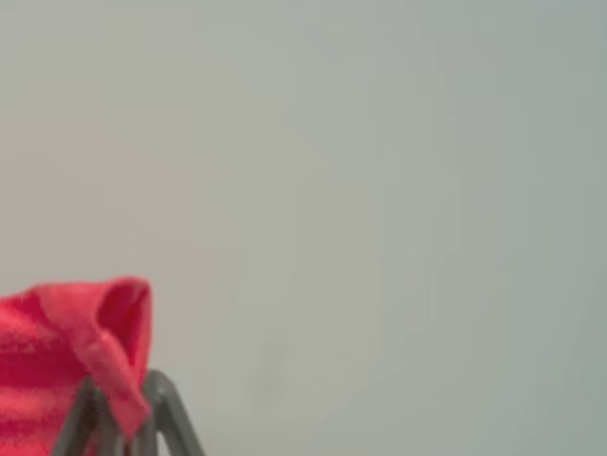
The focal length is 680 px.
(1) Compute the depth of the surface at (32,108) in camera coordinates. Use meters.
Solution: about 0.354 meters
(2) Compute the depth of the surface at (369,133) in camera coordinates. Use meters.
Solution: about 0.398 meters
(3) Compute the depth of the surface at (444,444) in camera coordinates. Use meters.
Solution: about 0.462 meters
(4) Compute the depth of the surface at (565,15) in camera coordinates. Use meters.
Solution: about 0.405 meters
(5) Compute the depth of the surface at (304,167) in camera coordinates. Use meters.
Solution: about 0.395 meters
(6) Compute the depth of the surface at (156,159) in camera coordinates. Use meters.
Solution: about 0.377 meters
